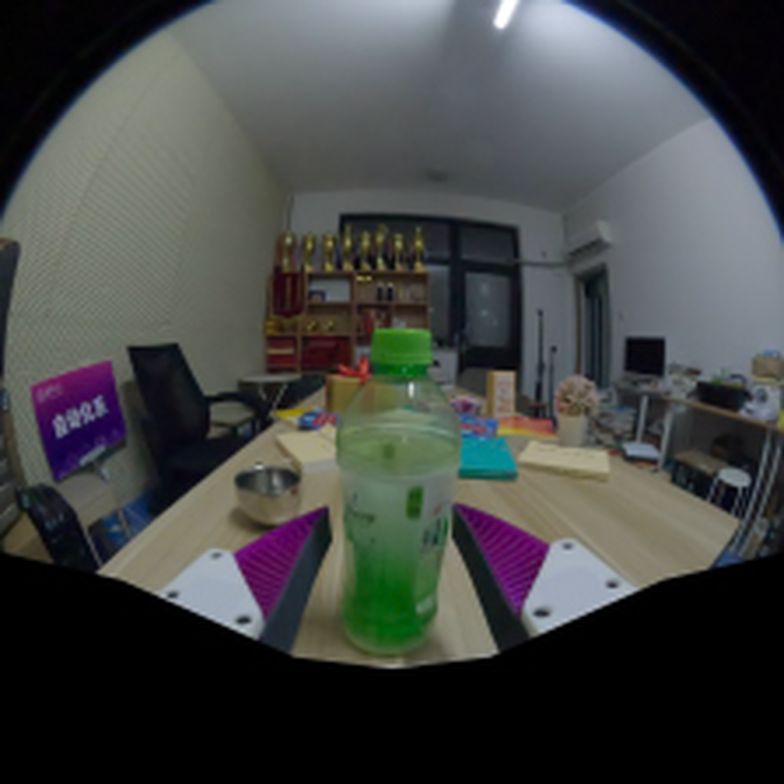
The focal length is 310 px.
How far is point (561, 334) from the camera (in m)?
3.561
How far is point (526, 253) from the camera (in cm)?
341.1
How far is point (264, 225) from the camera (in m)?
2.600
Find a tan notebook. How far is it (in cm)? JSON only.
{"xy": [593, 463], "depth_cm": 45.9}
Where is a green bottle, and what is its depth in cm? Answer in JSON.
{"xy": [397, 439], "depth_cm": 12.6}
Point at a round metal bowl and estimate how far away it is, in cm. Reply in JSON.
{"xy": [264, 495], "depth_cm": 28.7}
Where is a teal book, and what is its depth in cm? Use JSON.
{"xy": [481, 460], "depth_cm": 48.6}
